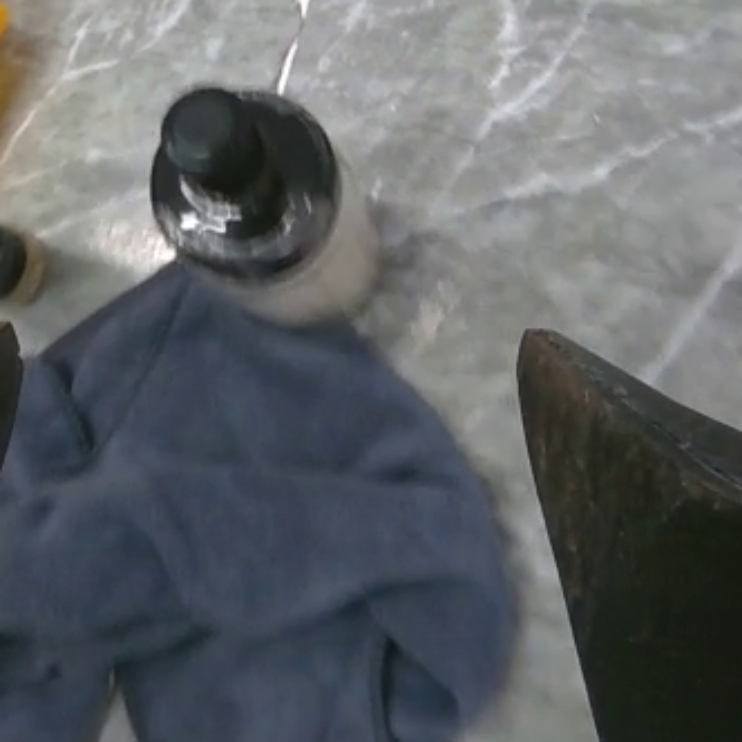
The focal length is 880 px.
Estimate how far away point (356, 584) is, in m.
0.306
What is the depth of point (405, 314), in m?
0.353
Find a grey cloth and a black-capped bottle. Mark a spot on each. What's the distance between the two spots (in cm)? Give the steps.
Grey cloth: pixel (240, 526), depth ≈ 32.4 cm
Black-capped bottle: pixel (260, 206), depth ≈ 25.3 cm
Gap across the image ≈ 11.5 cm
Depth gap = 32.4 − 25.3 = 7.1 cm
Total distance = √(gap across the image² + depth gap²) = √(11.5² + 7.1²) = 13.5 cm
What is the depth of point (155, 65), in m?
0.409
